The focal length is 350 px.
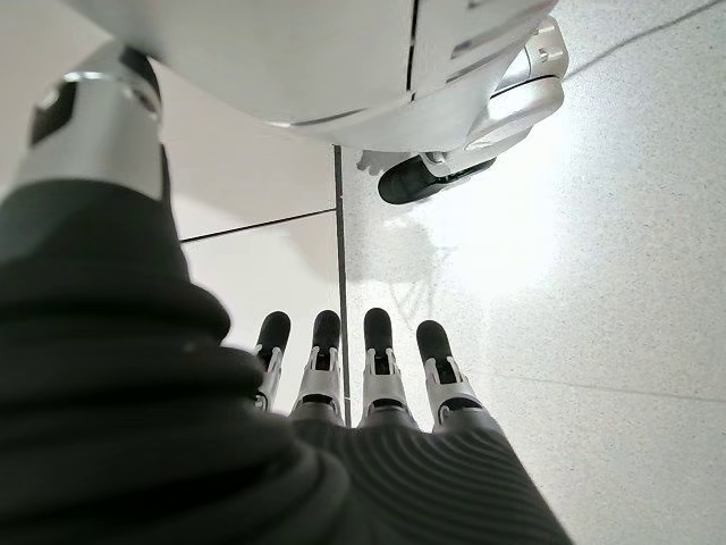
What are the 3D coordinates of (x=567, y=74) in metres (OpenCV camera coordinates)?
(0.308, -0.239, 0.495)

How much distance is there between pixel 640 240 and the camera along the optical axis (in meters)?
0.503

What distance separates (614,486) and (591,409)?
0.440ft

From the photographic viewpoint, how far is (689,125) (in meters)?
0.465

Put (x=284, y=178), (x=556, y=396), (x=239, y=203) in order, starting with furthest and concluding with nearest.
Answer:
1. (x=556, y=396)
2. (x=284, y=178)
3. (x=239, y=203)

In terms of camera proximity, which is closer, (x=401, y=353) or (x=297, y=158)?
(x=297, y=158)

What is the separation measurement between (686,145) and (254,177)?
1.792 feet

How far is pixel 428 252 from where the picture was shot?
0.584 metres

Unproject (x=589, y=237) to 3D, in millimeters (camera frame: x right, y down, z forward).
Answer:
(356, -19, 520)

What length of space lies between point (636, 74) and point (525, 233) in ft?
0.774

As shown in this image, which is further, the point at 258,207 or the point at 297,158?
the point at 297,158

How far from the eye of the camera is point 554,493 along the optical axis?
23.77 inches

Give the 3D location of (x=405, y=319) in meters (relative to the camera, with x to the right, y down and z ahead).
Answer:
(0.115, 0.118, 0.617)

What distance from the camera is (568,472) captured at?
23.25 inches

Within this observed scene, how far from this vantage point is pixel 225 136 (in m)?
0.291

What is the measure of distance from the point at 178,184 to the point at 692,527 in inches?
33.84

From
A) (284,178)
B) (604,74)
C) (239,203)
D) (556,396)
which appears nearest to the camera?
(239,203)

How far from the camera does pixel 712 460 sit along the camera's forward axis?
20.84 inches

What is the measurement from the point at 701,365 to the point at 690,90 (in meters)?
0.371

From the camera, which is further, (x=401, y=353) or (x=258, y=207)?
(x=401, y=353)

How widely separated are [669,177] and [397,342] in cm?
44.4

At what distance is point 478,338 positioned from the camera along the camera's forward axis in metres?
0.590

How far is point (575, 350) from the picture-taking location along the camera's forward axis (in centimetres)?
55.3
